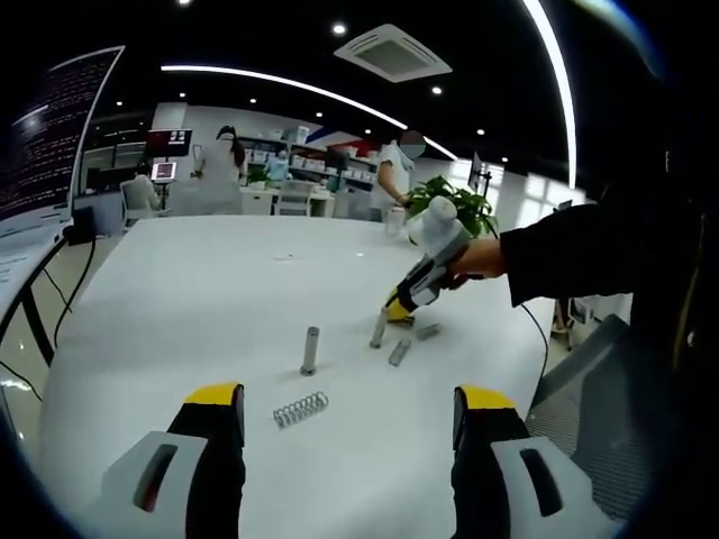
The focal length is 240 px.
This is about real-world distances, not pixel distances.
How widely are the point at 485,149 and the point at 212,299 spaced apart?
6158 mm

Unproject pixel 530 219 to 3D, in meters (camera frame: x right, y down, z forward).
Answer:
(3.971, -1.326, 4.178)

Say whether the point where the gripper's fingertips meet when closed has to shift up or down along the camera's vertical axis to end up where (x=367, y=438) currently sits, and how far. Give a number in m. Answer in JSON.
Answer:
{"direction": "down", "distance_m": 0.085}

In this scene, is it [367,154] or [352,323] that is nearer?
[352,323]

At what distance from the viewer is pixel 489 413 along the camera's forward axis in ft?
0.243

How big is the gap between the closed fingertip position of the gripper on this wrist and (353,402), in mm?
123

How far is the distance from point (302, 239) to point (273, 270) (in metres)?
0.302

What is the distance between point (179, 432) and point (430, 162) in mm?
6999

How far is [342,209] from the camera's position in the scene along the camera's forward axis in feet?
11.187

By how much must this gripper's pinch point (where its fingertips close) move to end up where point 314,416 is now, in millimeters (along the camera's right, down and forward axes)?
(-41, 69, 77)

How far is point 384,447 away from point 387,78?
352.6cm

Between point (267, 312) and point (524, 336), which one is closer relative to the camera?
point (267, 312)

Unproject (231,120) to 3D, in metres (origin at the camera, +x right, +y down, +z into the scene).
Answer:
(-2.939, -3.770, 4.207)

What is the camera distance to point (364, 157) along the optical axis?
6123 mm

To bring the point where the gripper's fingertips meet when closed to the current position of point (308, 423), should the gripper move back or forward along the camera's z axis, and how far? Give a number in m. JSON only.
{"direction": "forward", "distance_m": 0.067}

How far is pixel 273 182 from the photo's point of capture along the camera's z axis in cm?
335.7

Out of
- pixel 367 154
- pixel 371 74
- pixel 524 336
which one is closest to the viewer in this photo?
pixel 524 336

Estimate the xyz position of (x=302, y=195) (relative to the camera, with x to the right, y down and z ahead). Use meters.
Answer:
(-0.737, -1.164, 3.174)

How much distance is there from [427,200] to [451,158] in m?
5.846

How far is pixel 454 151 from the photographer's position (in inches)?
203.50

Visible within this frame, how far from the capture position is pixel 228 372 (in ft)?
0.698

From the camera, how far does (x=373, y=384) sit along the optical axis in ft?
0.809

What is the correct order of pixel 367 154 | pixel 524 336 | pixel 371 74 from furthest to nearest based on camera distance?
pixel 367 154, pixel 371 74, pixel 524 336

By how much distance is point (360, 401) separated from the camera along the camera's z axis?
0.220 metres

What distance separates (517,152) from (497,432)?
5.955m

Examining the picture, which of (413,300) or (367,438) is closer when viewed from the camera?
(367,438)

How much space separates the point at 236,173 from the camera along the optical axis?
2069 mm
